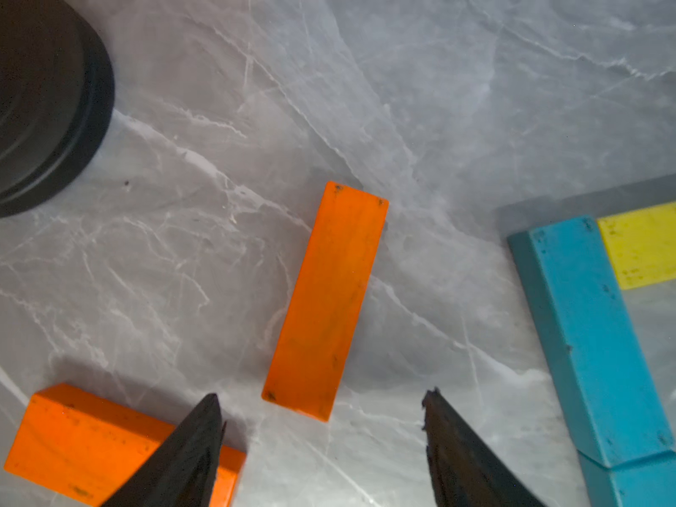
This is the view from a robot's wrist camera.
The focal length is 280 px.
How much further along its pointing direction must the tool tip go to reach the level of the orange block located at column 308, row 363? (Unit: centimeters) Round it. approximately 2 centimeters
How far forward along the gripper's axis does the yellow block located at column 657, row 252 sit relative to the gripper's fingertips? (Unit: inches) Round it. approximately 2 inches
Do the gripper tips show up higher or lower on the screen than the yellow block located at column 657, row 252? lower
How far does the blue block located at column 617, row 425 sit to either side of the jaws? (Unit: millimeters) right: 114 millimeters
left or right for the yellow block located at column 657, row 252 right
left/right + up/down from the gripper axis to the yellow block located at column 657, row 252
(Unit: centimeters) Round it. right: 14 centimeters; up: 3 centimeters
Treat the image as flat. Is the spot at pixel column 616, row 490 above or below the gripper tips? below
